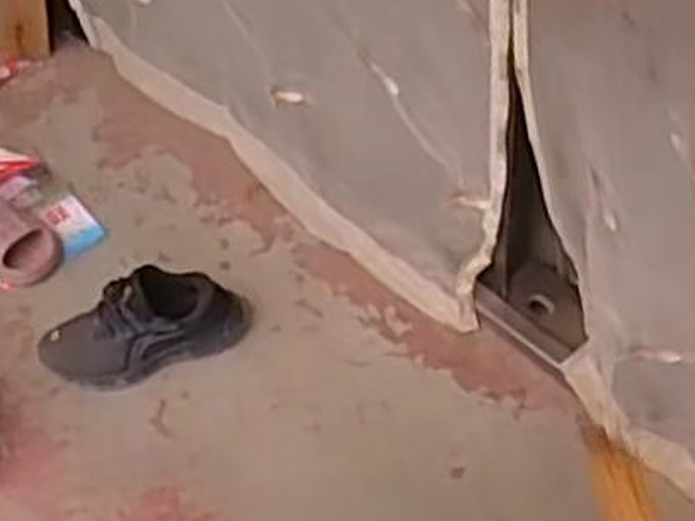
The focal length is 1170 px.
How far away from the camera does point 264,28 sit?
163.8cm

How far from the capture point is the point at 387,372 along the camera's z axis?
5.308 feet

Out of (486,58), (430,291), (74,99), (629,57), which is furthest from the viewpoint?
(74,99)

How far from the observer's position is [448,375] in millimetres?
1592

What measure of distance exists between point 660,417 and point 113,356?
2.427 ft

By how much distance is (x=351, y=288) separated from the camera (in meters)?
1.721

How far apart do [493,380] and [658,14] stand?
0.709m

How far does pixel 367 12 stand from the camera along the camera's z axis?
1.430 meters

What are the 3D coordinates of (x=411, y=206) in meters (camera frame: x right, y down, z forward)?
(0.088, -0.073, 1.613)

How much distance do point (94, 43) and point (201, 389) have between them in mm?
710

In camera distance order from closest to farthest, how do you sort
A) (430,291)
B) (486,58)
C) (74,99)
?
(486,58)
(430,291)
(74,99)

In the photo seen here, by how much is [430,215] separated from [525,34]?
39.2cm

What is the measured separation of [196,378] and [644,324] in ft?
2.098

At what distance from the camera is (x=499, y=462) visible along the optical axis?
148.8 cm

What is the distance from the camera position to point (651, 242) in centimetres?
125.8

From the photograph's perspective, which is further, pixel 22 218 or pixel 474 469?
pixel 22 218

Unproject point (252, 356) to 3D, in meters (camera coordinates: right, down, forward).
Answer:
(-0.133, 0.137, 1.676)

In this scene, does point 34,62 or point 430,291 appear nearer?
point 430,291

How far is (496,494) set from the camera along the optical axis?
1.459 m

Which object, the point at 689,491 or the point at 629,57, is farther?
the point at 689,491

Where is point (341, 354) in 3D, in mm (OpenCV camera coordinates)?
(-8, 134, 1654)

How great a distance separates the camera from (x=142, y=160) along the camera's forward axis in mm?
1916

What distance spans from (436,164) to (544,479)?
1.408 feet
